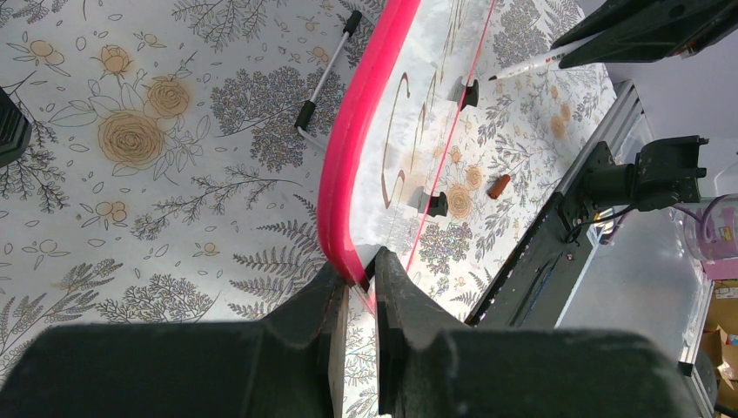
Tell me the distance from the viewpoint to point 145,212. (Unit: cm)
26.0
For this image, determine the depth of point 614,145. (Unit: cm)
68.2
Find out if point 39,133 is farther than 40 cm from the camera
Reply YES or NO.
NO
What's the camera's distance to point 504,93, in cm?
50.6
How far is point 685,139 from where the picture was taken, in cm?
48.4
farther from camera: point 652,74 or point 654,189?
point 652,74
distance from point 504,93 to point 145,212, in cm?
44.9
